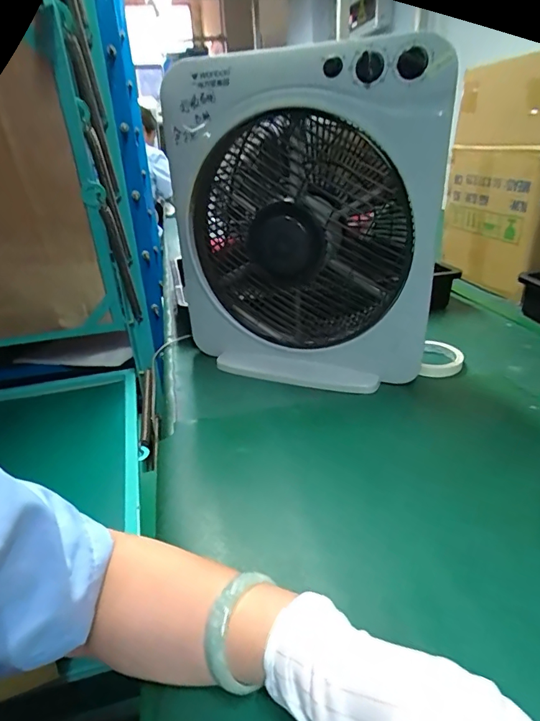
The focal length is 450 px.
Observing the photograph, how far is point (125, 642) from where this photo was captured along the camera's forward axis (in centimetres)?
30.9

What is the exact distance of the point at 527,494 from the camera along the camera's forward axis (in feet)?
1.507

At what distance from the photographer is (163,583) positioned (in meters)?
0.322

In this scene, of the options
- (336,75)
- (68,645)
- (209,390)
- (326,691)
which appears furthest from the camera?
(209,390)

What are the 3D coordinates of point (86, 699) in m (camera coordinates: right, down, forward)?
(-0.250, 0.462, 0.617)

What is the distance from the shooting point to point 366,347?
652 mm

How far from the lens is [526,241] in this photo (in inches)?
33.17

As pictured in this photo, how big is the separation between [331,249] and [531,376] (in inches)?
13.33

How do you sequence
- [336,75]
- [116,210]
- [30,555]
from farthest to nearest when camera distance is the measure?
1. [116,210]
2. [336,75]
3. [30,555]

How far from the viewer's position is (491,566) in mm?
394

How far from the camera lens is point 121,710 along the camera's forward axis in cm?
60.6

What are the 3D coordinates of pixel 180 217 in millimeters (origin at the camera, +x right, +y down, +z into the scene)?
(-130, -208, 660)

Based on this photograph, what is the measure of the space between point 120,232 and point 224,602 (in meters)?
0.679

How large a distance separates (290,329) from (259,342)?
58 millimetres

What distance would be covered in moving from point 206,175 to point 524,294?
664 mm

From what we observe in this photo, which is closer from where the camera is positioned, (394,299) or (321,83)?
(321,83)

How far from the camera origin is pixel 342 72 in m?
0.482

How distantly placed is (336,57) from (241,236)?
233 millimetres

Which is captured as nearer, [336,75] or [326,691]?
[326,691]

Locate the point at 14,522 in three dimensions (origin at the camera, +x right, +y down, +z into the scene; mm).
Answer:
(-154, 97, 272)

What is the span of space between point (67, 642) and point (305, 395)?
0.418 metres

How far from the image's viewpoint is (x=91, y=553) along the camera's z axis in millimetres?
325

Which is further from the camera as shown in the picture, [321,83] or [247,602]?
[321,83]
